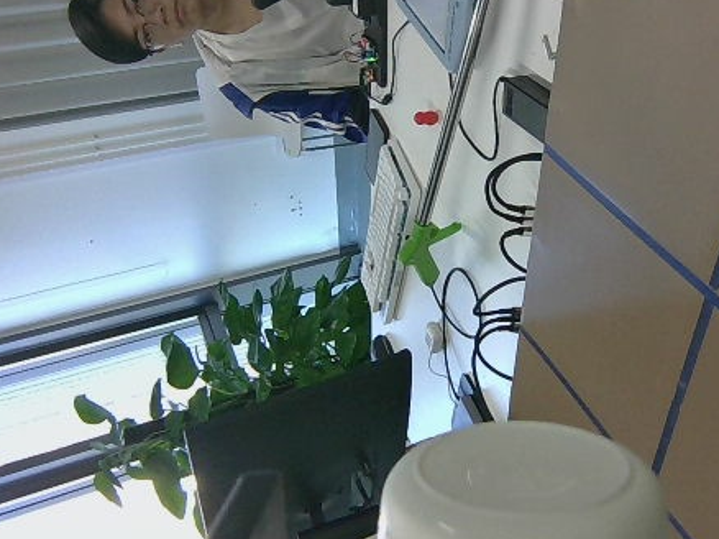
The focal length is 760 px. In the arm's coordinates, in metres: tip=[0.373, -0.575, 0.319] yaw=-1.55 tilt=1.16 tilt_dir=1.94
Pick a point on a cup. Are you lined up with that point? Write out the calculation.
Cup: pixel (519, 518)
Where the gripper would land if lowered straight down: (506, 488)
Gap right in the picture ~ 0.020 m
Gap up in the picture ~ 0.016 m, after correcting for the viewing angle (in raw pixels, the point is below the landing spot)
Picture right, in the arm's axes = (cos(yaw), sin(yaw)) = (cos(-1.55), sin(-1.55)) = (0.021, -1.000)
Picture up, in the arm's axes = (-sin(yaw), cos(yaw)) = (1.000, 0.021)
Move = gap right * picture right + gap up * picture up = 0.020 * (0.021, -1.000) + 0.016 * (1.000, 0.021) = (0.016, -0.020) m
Target = tip + move = (0.373, -0.575) + (0.016, -0.020) = (0.389, -0.595) m
Distance to move = sqrt(0.016**2 + (-0.020)**2) = 0.026 m
Lined up (within 0.02 m)? 0.026 >= 0.02, so no
